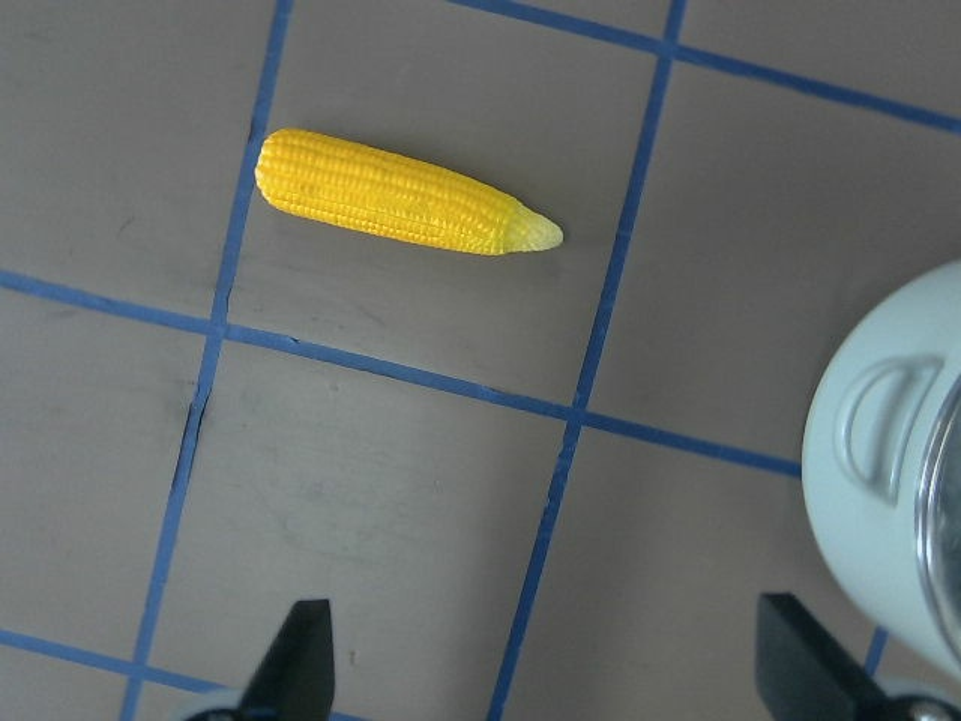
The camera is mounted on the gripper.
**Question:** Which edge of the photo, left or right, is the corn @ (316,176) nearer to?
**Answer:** left

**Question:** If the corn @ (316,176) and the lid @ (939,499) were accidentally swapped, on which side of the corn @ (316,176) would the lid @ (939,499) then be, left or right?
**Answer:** left

